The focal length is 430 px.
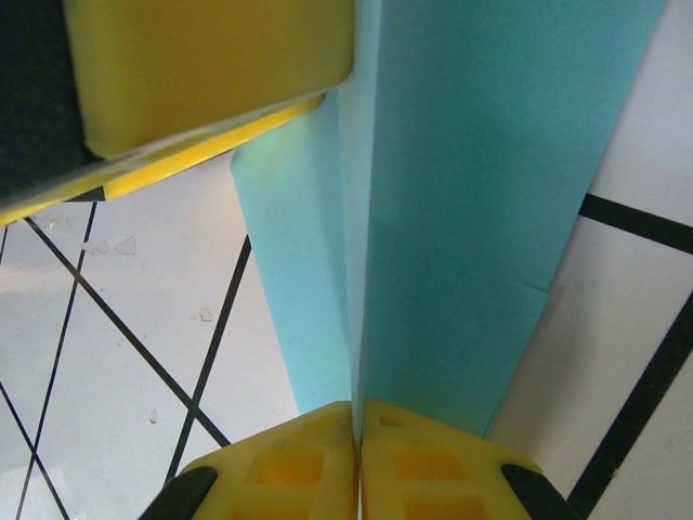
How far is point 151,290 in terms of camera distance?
157 millimetres

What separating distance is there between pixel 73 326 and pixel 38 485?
3.45 inches

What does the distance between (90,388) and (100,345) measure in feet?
0.068

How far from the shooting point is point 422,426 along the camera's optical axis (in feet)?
0.249

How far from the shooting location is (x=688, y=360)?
6.7 centimetres

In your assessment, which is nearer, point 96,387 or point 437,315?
point 437,315

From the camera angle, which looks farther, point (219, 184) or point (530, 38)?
point (219, 184)

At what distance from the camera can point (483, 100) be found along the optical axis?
0.084 metres

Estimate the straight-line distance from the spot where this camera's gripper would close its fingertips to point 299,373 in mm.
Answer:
26

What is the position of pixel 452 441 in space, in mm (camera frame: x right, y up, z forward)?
(17, -29, 70)

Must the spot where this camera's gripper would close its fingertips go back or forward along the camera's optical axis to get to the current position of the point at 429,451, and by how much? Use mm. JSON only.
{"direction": "back", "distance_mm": 23}

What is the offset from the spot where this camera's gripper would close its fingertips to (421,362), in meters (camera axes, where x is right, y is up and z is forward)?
(0.014, 0.013, 0.000)

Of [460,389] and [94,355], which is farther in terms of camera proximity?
[94,355]

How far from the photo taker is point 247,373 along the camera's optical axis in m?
0.125

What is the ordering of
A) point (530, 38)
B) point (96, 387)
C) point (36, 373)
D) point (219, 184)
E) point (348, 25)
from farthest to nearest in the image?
point (36, 373)
point (96, 387)
point (219, 184)
point (530, 38)
point (348, 25)

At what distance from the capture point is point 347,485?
0.196ft

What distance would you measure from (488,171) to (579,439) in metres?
0.052

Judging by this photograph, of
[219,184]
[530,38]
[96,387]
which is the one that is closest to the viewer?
[530,38]

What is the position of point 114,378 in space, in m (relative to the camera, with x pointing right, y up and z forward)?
(-0.093, -0.046, 0.171)

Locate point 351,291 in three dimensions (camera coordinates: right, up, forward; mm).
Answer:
(1, -7, 105)

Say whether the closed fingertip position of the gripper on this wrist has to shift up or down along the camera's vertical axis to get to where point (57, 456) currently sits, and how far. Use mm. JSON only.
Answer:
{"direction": "down", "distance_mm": 56}

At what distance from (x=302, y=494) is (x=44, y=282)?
0.216 metres

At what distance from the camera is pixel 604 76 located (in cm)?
7.3

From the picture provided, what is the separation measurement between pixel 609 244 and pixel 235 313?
0.098 meters

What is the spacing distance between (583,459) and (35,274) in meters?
0.255

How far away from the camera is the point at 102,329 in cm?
17.8

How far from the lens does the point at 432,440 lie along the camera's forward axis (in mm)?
71
